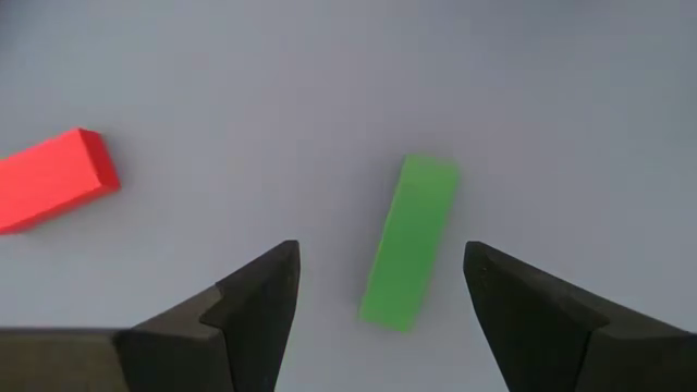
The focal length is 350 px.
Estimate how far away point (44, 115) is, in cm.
17.0
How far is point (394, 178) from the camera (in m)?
0.166
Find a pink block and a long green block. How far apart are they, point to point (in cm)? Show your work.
Pink block: pixel (54, 180), depth ≈ 15.5 cm
Long green block: pixel (411, 240), depth ≈ 15.1 cm
Difference in the image plane ≈ 16.0 cm
Depth difference = 15.5 − 15.1 = 0.4 cm
Total distance = √(difference in the image plane² + depth difference²) = √(16.0² + 0.4²) = 16.0 cm
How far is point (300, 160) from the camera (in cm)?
16.7
